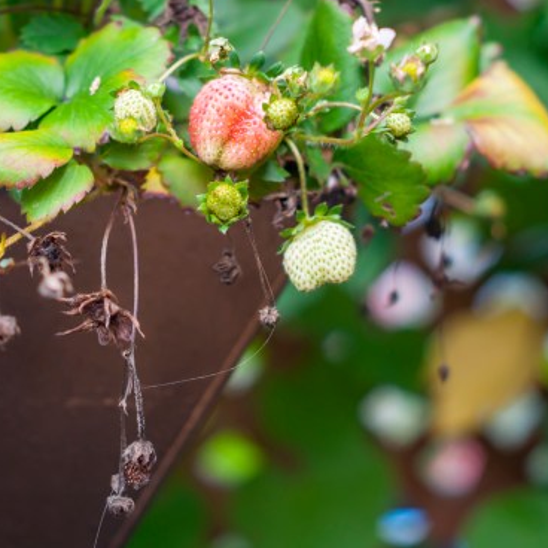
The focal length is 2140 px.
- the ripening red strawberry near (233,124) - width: 2.3 cm
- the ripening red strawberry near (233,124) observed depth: 52.6 cm
